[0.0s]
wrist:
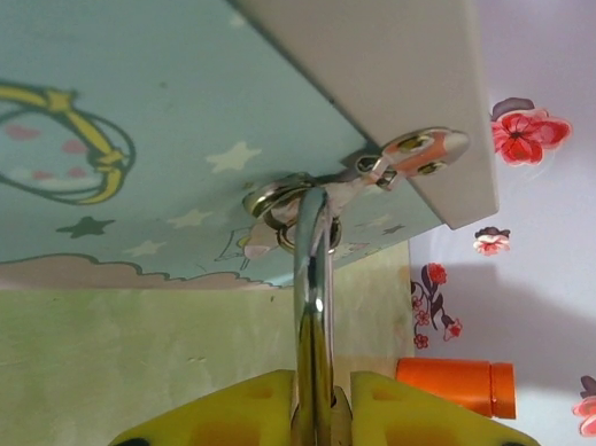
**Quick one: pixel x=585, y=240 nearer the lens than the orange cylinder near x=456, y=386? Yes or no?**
No.

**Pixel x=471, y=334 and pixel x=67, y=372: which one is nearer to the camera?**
pixel x=67, y=372

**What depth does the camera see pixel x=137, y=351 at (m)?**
0.148

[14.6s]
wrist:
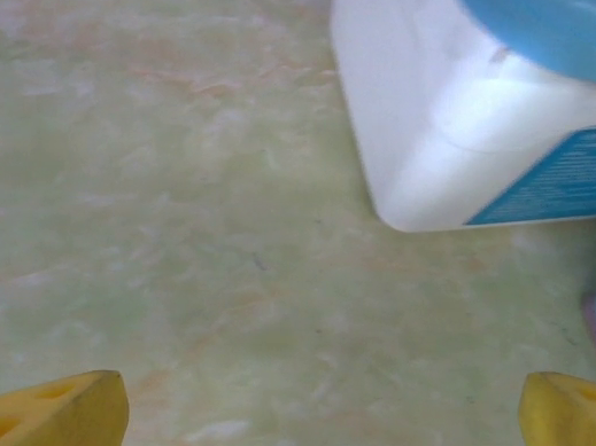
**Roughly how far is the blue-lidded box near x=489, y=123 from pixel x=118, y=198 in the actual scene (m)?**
0.202

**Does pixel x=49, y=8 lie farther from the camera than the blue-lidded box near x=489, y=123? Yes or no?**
Yes.

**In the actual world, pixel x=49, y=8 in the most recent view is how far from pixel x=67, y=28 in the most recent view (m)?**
0.023

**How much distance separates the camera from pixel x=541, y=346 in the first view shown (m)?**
0.547

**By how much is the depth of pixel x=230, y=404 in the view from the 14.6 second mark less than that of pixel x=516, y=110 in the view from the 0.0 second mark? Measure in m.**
0.342

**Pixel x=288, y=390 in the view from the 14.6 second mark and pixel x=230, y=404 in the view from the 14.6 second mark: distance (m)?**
0.030

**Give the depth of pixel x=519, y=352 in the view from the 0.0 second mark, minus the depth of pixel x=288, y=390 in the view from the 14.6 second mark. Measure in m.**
0.328

